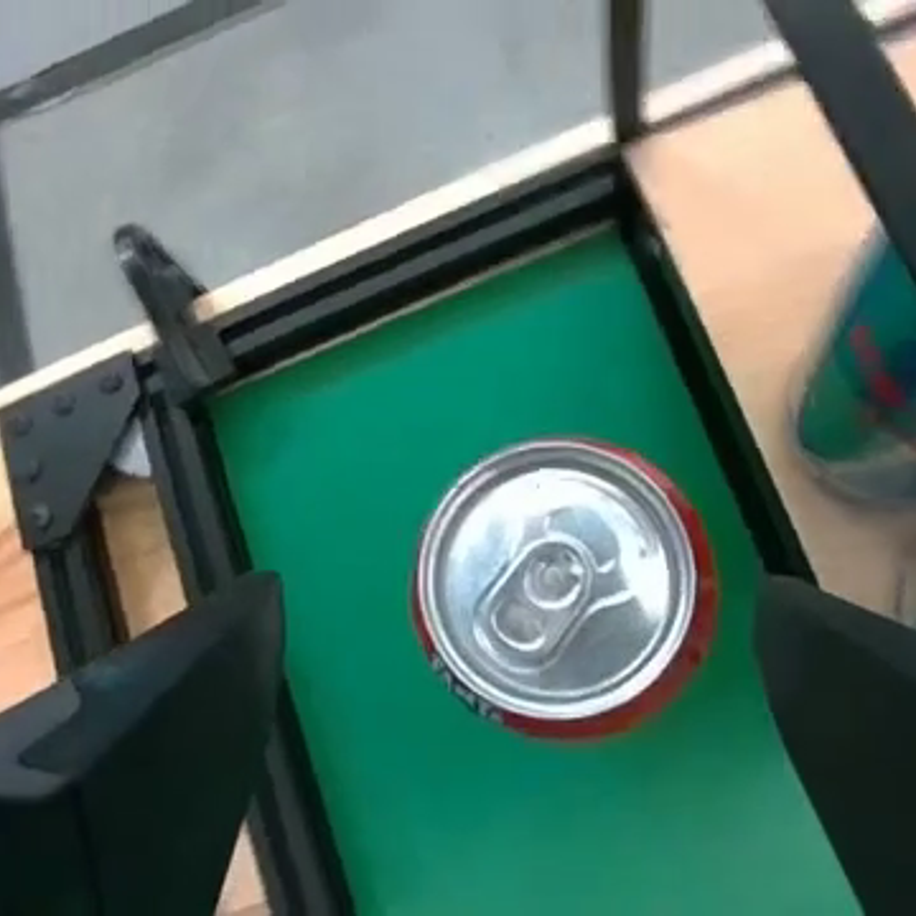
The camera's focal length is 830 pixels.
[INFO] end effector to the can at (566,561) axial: 4.9 cm.
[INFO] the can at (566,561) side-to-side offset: Right: 1.3 cm.
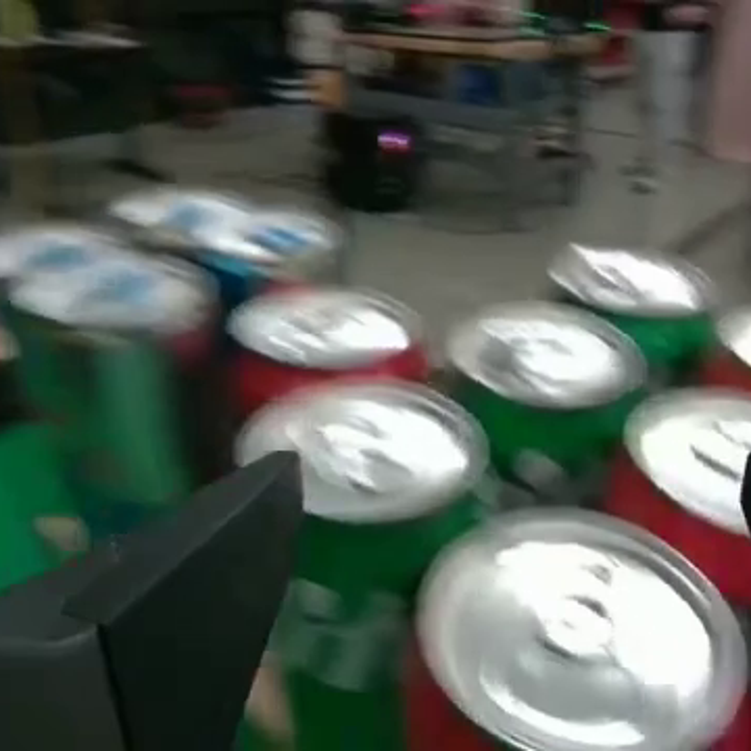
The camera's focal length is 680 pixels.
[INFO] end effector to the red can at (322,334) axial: 10.5 cm.
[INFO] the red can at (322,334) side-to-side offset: Left: 5.7 cm.
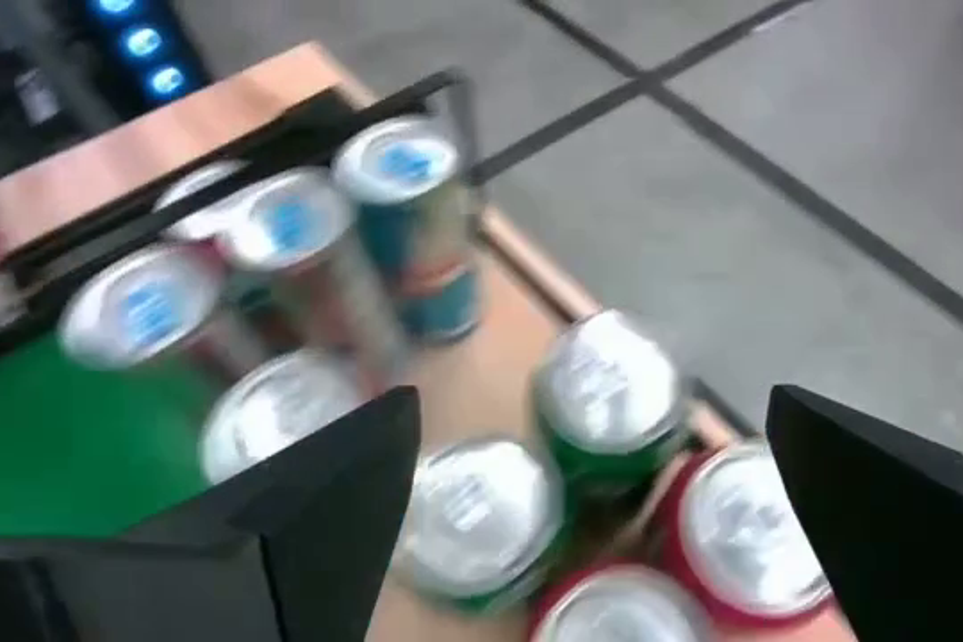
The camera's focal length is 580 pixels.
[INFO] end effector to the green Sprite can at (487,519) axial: 6.2 cm.
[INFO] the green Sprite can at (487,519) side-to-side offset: Left: 3.2 cm.
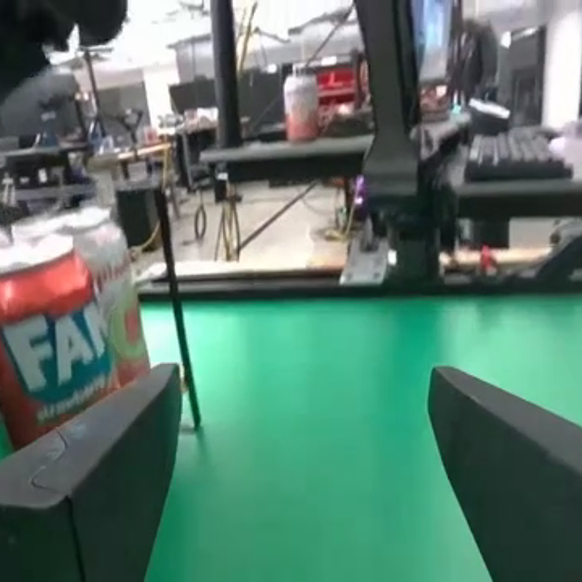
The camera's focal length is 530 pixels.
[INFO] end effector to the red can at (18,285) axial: 10.1 cm.
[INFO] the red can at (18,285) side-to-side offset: Left: 10.6 cm.
